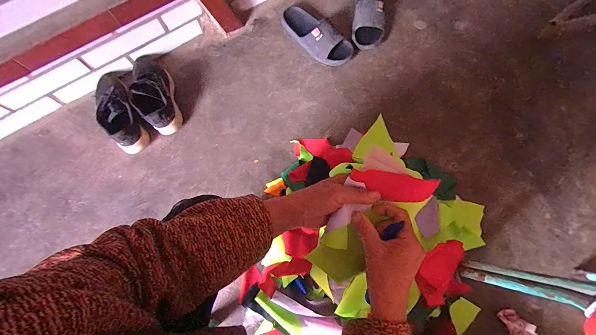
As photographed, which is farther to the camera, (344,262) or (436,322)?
(436,322)

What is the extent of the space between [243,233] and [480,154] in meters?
0.83

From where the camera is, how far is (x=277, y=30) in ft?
3.30

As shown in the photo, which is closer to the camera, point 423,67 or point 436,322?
point 436,322

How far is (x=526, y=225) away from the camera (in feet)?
2.77

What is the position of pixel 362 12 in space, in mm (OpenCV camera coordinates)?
(205, -496, 944)

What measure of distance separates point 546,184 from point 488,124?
23.1 cm

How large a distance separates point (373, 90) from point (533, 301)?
2.442 feet

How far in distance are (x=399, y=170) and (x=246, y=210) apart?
20.8cm

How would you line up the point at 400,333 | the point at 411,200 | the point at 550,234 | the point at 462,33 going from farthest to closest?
the point at 462,33 → the point at 550,234 → the point at 411,200 → the point at 400,333

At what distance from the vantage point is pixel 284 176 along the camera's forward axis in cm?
85.8

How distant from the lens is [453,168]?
883 mm

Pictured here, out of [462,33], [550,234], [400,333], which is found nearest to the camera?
[400,333]

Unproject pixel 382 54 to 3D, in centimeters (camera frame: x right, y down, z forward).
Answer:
(27.7, -37.0, 96.1)

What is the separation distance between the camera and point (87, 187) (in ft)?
2.79

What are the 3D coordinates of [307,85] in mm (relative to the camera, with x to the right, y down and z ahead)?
(29, -265, 950)

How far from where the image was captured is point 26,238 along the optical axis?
0.82 meters

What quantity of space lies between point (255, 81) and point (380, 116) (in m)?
0.41

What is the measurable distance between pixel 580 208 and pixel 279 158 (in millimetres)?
863

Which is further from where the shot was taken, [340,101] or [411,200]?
[340,101]

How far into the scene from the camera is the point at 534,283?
1.859 feet

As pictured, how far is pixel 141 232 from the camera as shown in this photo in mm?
326

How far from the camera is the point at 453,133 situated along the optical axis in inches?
36.14
